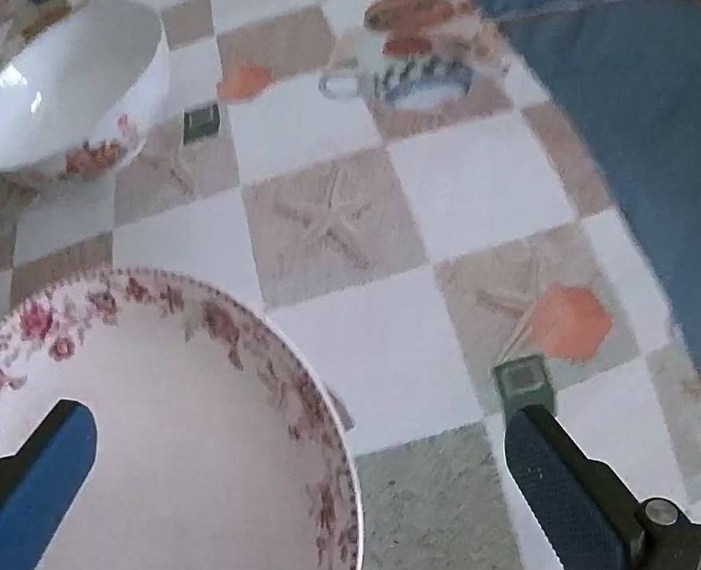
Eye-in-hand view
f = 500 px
<question>The spot at pixel <694, 250> from the wide white bowl at <71, 96>, distance? Report lengths in mm. Format: JSON</question>
<answer>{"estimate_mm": 316}</answer>
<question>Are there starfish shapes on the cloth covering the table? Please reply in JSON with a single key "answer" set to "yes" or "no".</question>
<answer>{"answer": "yes"}</answer>
<question>Depth to the wide white bowl at <71, 96>, please. Report lengths in mm. Format: JSON</question>
<answer>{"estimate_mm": 223}</answer>
<question>What distance separates the spot at pixel <141, 545> from the spot at pixel <385, 109>? Report lengths in mm. Format: JSON</question>
<answer>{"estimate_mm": 213}</answer>
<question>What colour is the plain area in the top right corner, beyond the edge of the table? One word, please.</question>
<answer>Blue</answer>
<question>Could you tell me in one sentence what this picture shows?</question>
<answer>A gripper's two fingers reach over a table with a checked, starfish-patterned cloth, where a floral-rimmed dish, a white bowl and some small orange and green objects sit.</answer>
